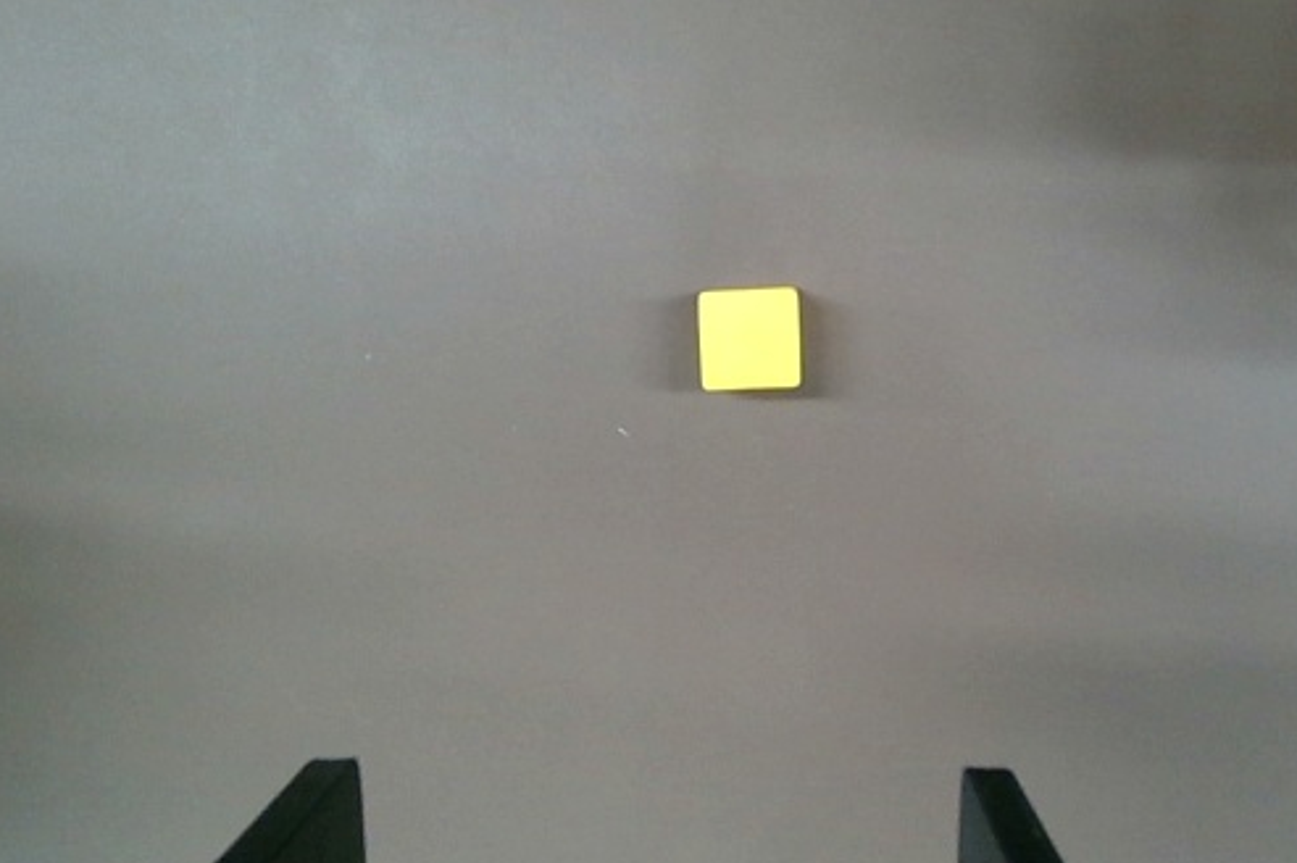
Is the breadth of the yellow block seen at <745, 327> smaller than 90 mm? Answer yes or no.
yes
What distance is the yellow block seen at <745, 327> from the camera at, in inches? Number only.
19.9
